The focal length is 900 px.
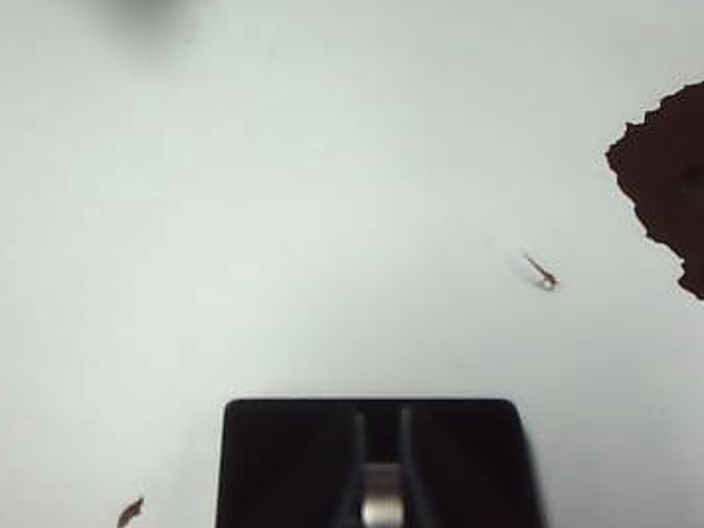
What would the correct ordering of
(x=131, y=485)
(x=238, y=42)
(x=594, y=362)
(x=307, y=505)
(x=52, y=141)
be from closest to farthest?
1. (x=307, y=505)
2. (x=131, y=485)
3. (x=594, y=362)
4. (x=52, y=141)
5. (x=238, y=42)

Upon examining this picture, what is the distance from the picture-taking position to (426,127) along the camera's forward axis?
228 millimetres

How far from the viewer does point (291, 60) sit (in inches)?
9.44

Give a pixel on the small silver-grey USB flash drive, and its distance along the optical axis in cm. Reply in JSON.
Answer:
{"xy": [380, 509], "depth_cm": 9.5}

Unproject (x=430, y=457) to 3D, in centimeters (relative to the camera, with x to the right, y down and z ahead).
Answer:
(0.8, 1.9, 9.0)

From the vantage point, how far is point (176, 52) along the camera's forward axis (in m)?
0.24

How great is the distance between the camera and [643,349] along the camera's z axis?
7.55 inches

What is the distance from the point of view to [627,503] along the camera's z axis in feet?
0.56

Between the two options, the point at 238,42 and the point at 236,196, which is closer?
the point at 236,196

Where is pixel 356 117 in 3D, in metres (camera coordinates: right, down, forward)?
(0.001, -0.038, 0.228)

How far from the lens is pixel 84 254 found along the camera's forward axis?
7.55 inches

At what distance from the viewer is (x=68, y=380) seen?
0.17m

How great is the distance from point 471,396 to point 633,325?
0.04 metres

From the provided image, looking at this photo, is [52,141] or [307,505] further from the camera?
[52,141]

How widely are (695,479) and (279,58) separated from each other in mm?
144

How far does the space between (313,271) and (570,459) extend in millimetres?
65

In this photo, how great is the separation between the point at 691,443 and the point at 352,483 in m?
0.11

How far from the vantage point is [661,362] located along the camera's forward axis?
0.19 m
